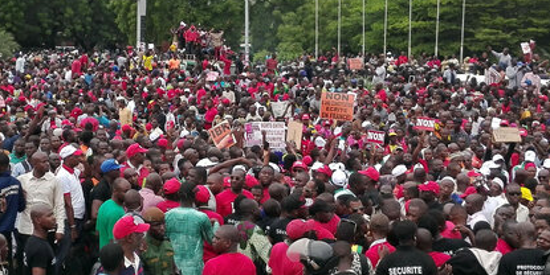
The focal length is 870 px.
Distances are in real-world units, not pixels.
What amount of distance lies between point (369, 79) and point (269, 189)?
19.4 meters

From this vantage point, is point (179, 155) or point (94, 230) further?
point (179, 155)

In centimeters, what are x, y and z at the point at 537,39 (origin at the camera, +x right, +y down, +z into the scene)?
(1231, -468, 4221)

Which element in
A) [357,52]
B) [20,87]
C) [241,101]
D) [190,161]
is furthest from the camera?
[357,52]

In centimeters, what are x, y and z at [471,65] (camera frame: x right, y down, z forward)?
(624, -232, 2847)

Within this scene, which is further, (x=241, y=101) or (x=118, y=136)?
(x=241, y=101)

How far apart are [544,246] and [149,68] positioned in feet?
72.1

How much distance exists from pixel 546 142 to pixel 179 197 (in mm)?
7815

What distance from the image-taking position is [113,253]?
521 cm

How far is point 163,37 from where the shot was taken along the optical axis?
56191 mm

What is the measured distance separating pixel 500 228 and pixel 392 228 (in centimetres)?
131

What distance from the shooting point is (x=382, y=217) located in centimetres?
632

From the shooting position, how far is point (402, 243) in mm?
5981

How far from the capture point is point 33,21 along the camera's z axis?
5460 centimetres

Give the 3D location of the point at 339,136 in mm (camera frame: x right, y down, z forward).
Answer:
(1076, -14, 14722)

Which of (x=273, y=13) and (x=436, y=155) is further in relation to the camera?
(x=273, y=13)

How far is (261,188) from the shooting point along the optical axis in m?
8.41

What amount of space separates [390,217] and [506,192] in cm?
269

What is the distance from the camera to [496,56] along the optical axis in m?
36.5

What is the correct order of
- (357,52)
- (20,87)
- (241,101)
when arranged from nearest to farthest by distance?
(241,101)
(20,87)
(357,52)

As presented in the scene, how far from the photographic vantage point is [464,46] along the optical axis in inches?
1666

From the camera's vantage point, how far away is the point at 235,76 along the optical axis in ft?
77.2

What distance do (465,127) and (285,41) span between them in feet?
117
